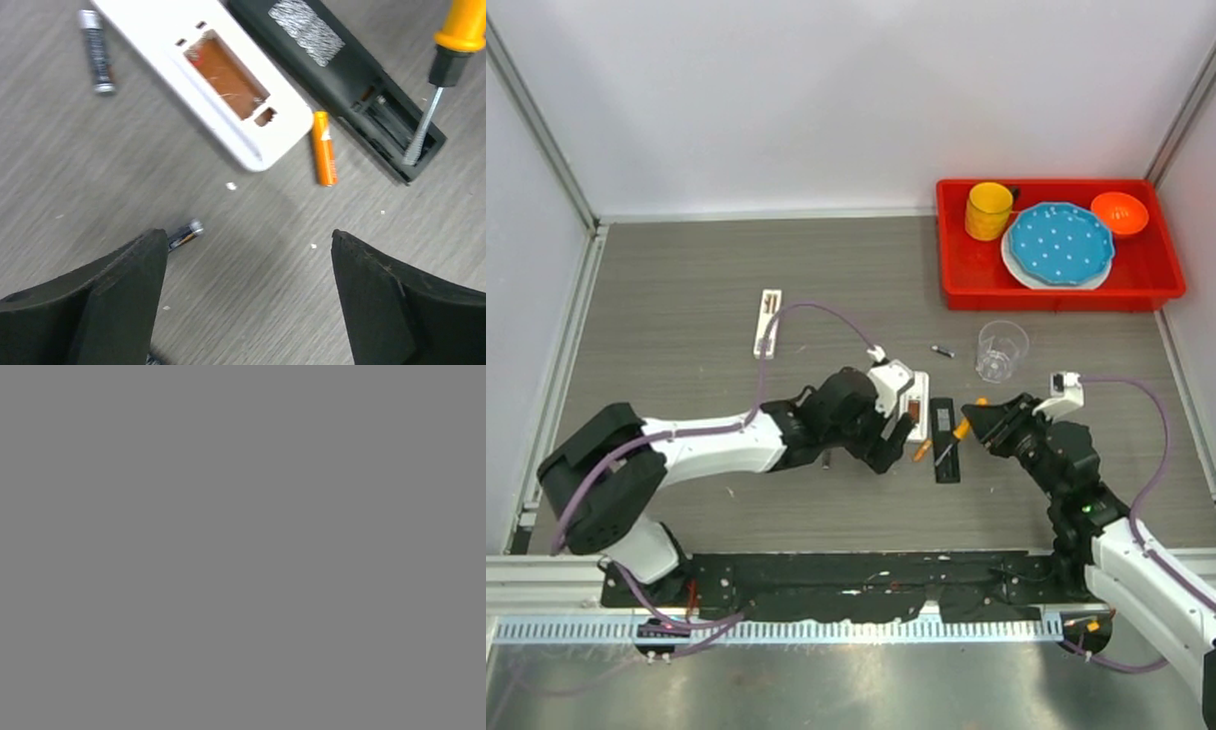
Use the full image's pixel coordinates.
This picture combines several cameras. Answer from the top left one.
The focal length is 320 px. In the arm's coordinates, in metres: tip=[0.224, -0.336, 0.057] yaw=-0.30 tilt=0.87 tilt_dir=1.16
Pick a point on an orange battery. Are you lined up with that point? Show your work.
Orange battery: pixel (323, 148)
Where the gripper would land, going straight down: (241, 229)
Offset right in the picture ≈ 0.046 m
Offset up in the picture ≈ 0.047 m
Picture right, in the arm's axes = (cos(yaw), sin(yaw)) = (cos(-0.30), sin(-0.30)) = (0.955, -0.296)
Picture up, in the arm's axes = (-sin(yaw), cos(yaw)) = (0.296, 0.955)
Move = offset right · picture right + offset up · picture up = 0.046 · (0.955, -0.296) + 0.047 · (0.296, 0.955) = (0.058, 0.031) m
New position = tip + move = (0.224, -0.336) + (0.058, 0.031) = (0.282, -0.305) m
Length of the move = √(0.058² + 0.031²) = 0.066 m
Lined up (within 0.02 m)? 0.066 ≥ 0.02, so no
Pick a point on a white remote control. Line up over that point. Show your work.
White remote control: pixel (207, 74)
Where the gripper would land, going straight down: (241, 229)
Offset right in the picture ≈ -0.019 m
Offset up in the picture ≈ 0.084 m
Picture right, in the arm's axes = (cos(yaw), sin(yaw)) = (cos(-0.30), sin(-0.30)) = (0.955, -0.296)
Picture up, in the arm's axes = (-sin(yaw), cos(yaw)) = (0.296, 0.955)
Move = offset right · picture right + offset up · picture up = -0.019 · (0.955, -0.296) + 0.084 · (0.296, 0.955) = (0.007, 0.086) m
New position = tip + move = (0.224, -0.336) + (0.007, 0.086) = (0.231, -0.250) m
Length of the move = √(0.007² + 0.086²) = 0.086 m
Lined up already (within 0.02 m)? 0.086 ≥ 0.02, so no
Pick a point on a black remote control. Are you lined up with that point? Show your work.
Black remote control: pixel (346, 74)
Where the gripper would land, going straight down: (241, 229)
Offset right in the picture ≈ 0.058 m
Offset up in the picture ≈ 0.088 m
Picture right, in the arm's axes = (cos(yaw), sin(yaw)) = (cos(-0.30), sin(-0.30)) = (0.955, -0.296)
Picture up, in the arm's axes = (-sin(yaw), cos(yaw)) = (0.296, 0.955)
Move = offset right · picture right + offset up · picture up = 0.058 · (0.955, -0.296) + 0.088 · (0.296, 0.955) = (0.081, 0.067) m
New position = tip + move = (0.224, -0.336) + (0.081, 0.067) = (0.305, -0.269) m
Length of the move = √(0.081² + 0.067²) = 0.105 m
Lined up (within 0.02 m)? 0.105 ≥ 0.02, so no
